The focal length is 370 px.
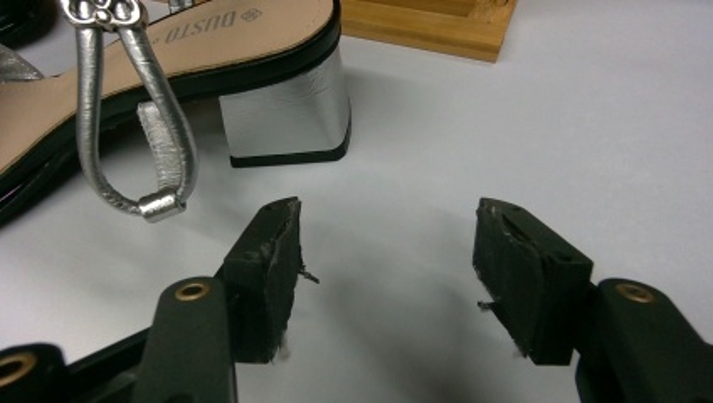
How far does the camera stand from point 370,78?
0.594 ft

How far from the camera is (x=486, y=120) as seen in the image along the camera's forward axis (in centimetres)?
15.9

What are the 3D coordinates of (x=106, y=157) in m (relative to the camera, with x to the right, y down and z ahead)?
(-0.113, -0.020, 0.165)

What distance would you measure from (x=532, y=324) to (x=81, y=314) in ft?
0.457

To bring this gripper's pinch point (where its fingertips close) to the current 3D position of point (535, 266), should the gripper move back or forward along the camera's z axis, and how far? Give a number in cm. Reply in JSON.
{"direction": "back", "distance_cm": 4.4}

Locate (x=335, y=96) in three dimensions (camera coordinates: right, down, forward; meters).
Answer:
(-0.008, -0.041, 0.141)

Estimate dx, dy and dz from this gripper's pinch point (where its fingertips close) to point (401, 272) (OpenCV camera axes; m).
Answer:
(0.006, 0.018, 0.011)

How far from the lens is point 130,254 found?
135 millimetres

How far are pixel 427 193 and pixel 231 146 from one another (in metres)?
0.080

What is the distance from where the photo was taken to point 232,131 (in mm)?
141

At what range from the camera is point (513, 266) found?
0.077 metres

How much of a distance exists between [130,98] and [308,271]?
0.087 meters

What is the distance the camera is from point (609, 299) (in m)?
0.061

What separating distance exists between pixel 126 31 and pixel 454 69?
14.2 cm

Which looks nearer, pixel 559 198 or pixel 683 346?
pixel 683 346

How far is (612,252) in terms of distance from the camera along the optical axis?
0.122 meters

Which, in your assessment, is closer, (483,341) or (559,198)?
(483,341)

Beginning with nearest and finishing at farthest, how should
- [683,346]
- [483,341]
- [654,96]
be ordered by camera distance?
[683,346] → [483,341] → [654,96]

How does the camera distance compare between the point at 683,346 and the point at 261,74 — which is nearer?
the point at 683,346

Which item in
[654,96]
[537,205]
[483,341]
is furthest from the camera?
[654,96]

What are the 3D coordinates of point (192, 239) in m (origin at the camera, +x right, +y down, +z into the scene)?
(-0.061, 0.014, 0.137)

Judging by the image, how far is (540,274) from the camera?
2.62 inches

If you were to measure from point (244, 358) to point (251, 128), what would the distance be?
0.093 metres

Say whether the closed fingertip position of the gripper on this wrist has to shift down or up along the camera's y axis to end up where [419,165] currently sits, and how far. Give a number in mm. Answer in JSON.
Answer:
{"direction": "up", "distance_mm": 21}

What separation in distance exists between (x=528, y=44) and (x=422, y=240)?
12.8 cm

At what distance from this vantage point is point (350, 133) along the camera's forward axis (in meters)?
0.159

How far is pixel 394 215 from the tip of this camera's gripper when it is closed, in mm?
24
